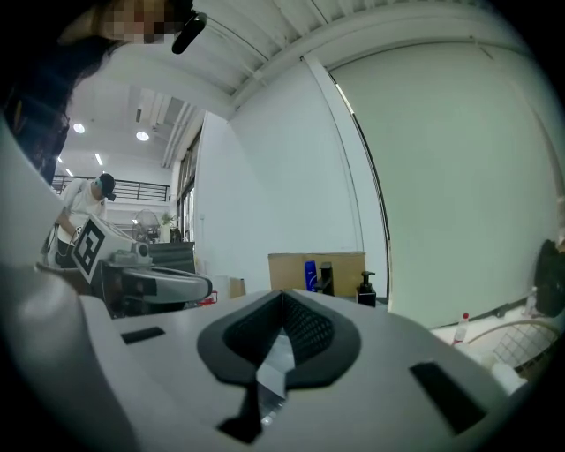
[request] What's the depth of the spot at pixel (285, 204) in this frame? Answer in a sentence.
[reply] The range from the camera to the spot at pixel (285, 204) is 84.3 centimetres.
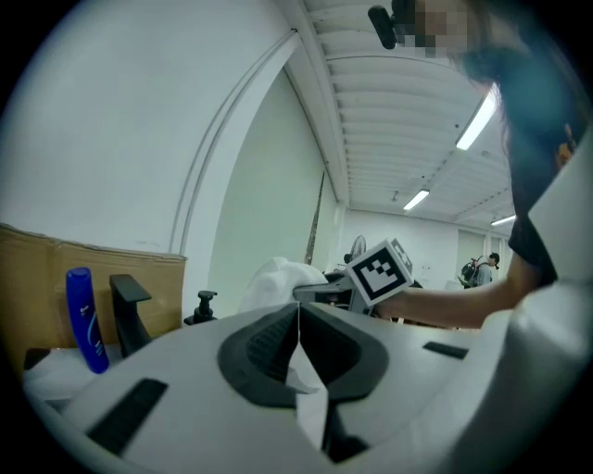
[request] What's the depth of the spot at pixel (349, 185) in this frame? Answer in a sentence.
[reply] The range from the camera to the spot at pixel (349, 185) is 343.4 centimetres.
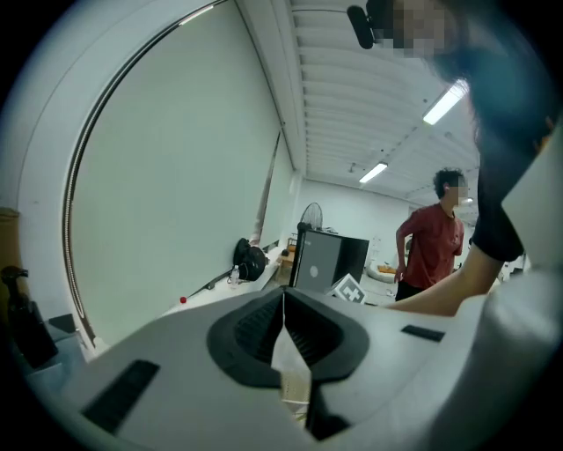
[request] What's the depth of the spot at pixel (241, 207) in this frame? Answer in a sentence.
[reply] The range from the camera to the spot at pixel (241, 207) is 129.4 centimetres.
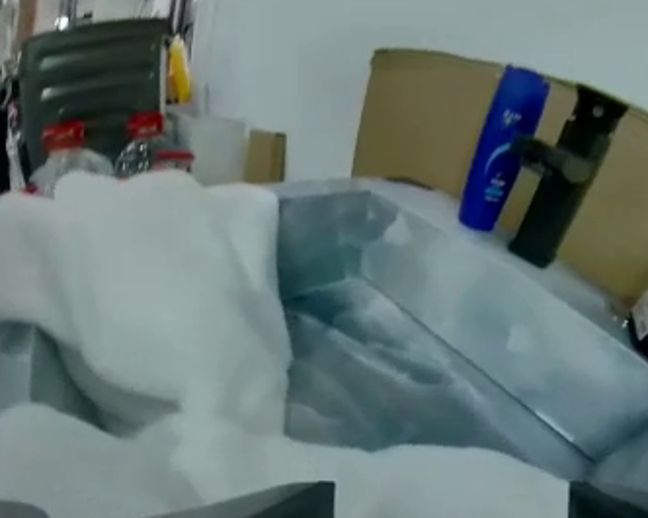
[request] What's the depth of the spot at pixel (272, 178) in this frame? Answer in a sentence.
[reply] The range from the camera to the spot at pixel (272, 178) is 96.6 centimetres.
